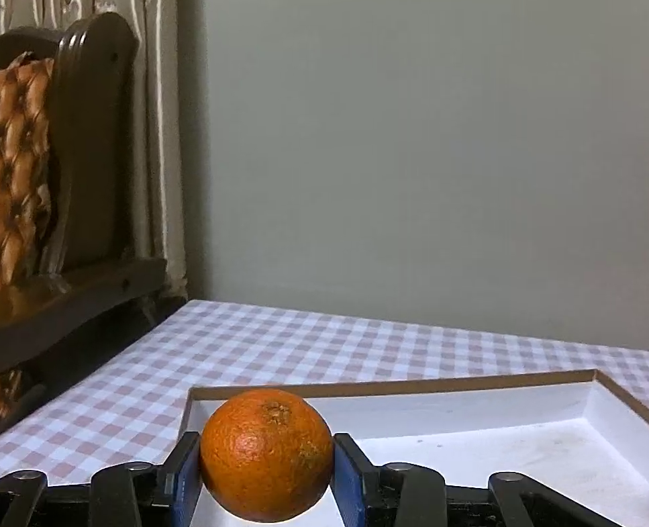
(1) Calculate the distance from the point at (221, 243) to the point at (113, 259). I need it in centimeters.
Solution: 16.9 cm.
(2) Does the camera see the point at (221, 243) from a shorter distance than the point at (113, 259)? Reply YES or NO.
Solution: NO.
(3) Determine the additional camera distance of the point at (211, 443) over the point at (440, 520). I need it in centimeters.
Solution: 4.8 cm.
(4) Compute the depth of the point at (443, 88) in camera coordinates. I need it in centimeters.
Solution: 57.7 cm.
